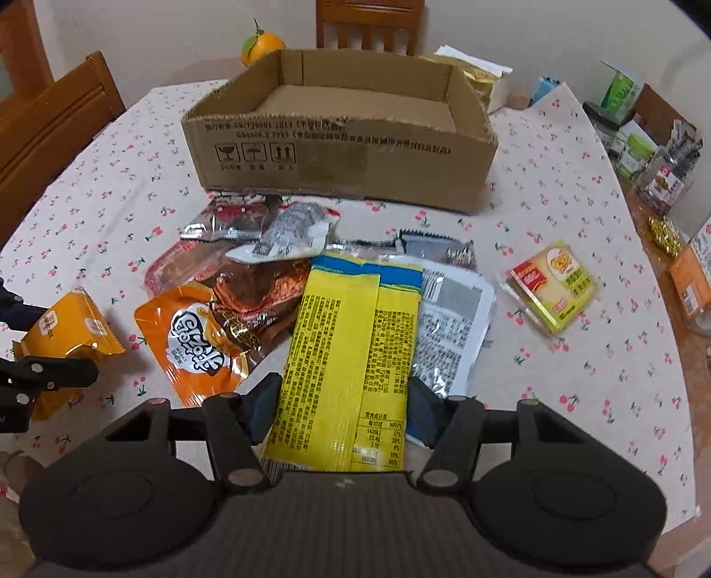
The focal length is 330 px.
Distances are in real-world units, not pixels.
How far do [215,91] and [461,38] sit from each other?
117.7 cm

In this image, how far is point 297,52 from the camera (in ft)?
1.160

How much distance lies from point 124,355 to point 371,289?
176 millimetres

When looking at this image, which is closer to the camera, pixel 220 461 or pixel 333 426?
pixel 220 461

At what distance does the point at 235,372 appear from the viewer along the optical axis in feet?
0.627

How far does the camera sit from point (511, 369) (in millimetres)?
198

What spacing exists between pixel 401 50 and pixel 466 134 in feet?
3.646

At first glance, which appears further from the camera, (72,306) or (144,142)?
(144,142)

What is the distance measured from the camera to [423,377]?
0.613 feet

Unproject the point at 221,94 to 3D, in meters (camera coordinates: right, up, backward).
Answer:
(-0.122, 0.208, -0.261)

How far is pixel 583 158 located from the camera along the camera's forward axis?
34.8 centimetres

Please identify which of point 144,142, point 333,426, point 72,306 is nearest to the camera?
point 333,426

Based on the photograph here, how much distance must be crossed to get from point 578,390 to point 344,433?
0.177 metres

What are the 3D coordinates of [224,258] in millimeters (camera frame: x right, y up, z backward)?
(-79, 31, -205)

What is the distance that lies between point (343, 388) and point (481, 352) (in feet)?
0.363

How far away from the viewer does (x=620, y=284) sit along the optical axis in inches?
9.54

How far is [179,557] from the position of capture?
33 millimetres

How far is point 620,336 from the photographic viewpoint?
0.212 m

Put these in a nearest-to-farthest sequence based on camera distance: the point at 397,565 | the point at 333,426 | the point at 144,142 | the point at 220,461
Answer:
the point at 397,565 < the point at 220,461 < the point at 333,426 < the point at 144,142

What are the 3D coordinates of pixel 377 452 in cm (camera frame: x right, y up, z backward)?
(1.4, -6.2, -12.8)

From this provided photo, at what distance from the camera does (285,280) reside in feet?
0.680

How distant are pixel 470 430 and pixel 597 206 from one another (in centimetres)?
39.4

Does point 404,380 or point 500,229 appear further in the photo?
point 500,229
